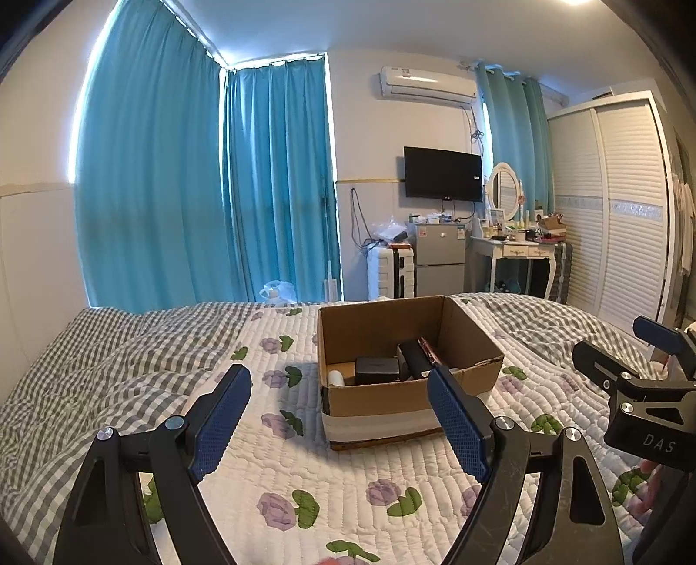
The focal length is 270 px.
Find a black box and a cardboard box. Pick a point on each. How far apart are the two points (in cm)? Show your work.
Black box: pixel (370, 369), depth ~ 37.1 cm
Cardboard box: pixel (366, 414), depth ~ 25.9 cm
Offset across the image ~ 2.6 cm
Depth offset = 37.1 - 25.9 = 11.2 cm
Total distance = sqrt(offset across the image**2 + depth offset**2) = sqrt(2.6**2 + 11.2**2) = 11.5 cm
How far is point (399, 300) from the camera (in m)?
0.42
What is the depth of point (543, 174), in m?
1.83
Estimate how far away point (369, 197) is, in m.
2.06
